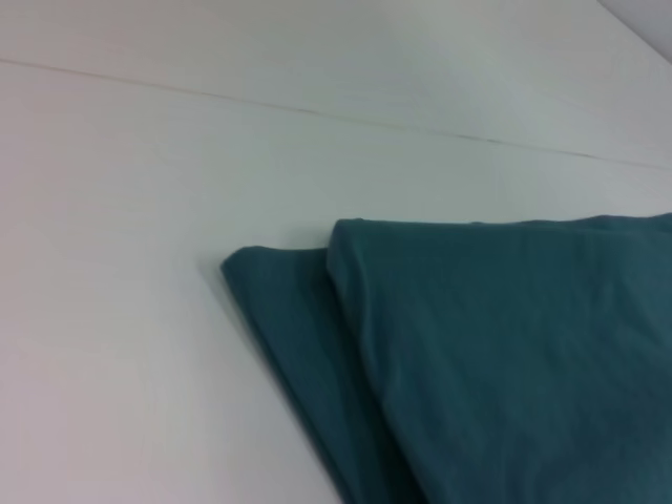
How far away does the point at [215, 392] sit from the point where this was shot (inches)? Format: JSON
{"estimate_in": 10.0}
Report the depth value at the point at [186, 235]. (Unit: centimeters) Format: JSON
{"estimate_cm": 31.0}
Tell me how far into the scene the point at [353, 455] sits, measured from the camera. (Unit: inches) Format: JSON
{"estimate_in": 9.9}
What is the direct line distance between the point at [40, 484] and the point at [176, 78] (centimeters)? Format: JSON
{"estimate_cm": 27.6}
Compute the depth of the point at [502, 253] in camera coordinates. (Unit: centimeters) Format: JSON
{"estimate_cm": 37.9}
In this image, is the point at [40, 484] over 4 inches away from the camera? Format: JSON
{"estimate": true}
